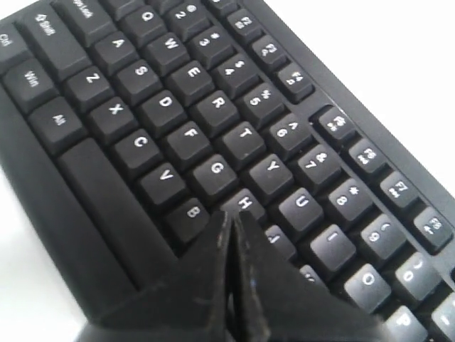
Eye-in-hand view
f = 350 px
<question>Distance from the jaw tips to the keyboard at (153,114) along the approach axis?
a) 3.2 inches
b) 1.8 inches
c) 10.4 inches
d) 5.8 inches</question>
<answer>b</answer>
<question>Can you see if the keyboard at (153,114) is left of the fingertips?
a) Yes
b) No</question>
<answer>a</answer>
